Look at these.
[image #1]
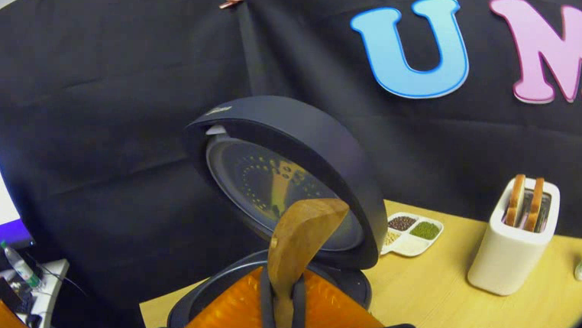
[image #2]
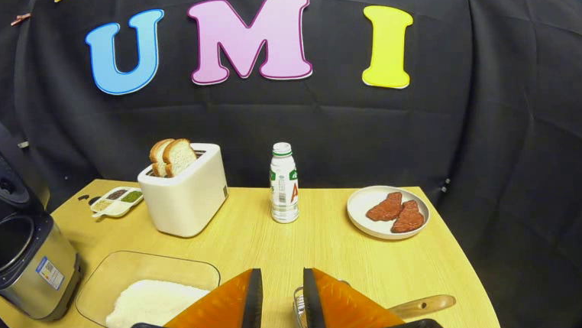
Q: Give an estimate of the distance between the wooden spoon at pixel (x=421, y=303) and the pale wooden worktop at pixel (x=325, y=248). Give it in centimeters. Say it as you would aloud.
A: thirty-two centimetres
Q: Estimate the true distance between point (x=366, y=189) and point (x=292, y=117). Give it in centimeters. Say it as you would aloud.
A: thirty-two centimetres
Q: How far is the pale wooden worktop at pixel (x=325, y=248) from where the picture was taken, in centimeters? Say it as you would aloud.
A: forty-seven centimetres
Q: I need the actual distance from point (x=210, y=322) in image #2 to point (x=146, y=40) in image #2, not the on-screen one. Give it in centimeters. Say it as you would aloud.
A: eighty-four centimetres
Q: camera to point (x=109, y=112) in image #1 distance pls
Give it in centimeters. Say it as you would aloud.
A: seventy-one centimetres
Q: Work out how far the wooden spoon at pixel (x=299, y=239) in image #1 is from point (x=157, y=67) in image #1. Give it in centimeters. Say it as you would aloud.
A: ninety-nine centimetres
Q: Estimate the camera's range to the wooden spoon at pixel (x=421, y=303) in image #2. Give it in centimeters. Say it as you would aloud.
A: sixteen centimetres
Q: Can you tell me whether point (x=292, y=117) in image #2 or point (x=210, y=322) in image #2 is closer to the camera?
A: point (x=210, y=322) in image #2
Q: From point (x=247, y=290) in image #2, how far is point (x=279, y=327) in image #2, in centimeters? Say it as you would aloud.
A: twenty-seven centimetres
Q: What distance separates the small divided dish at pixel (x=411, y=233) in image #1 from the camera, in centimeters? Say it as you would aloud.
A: fifty-one centimetres
